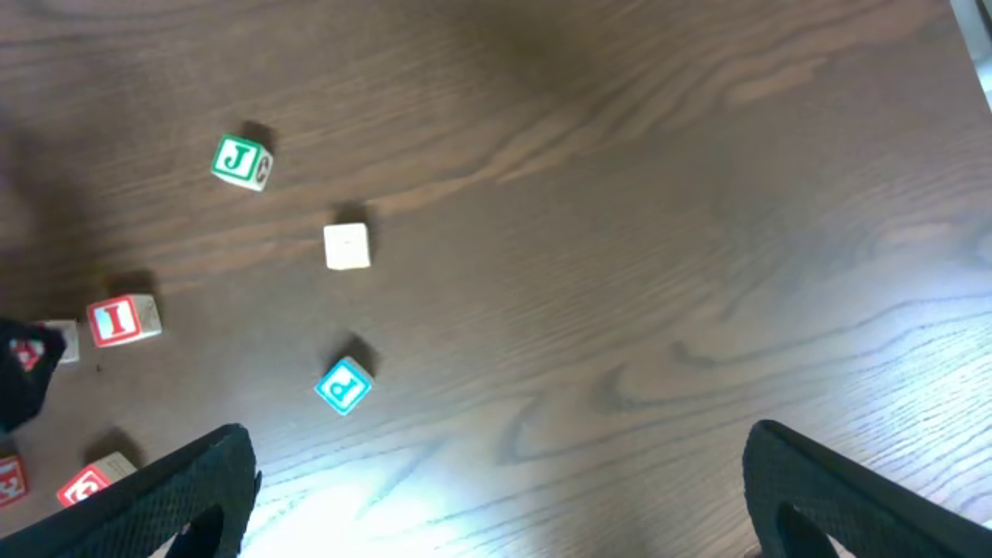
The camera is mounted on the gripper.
1. In a straight line, how far is the block @ (242, 160) from the fingertips?
Options: 0.690 metres | 1.363 metres | 0.349 metres | 0.176 metres
0.349 metres
2. Find the left/right offset of the cube @ (346, 385) relative to the tips of the gripper.
Options: 0.108 metres to the right | 0.108 metres to the left
0.108 metres to the left
3. What is the projected distance from the fingertips to the cube @ (346, 385) along the approach direction?
Options: 0.439 metres | 0.229 metres | 0.841 metres
0.229 metres
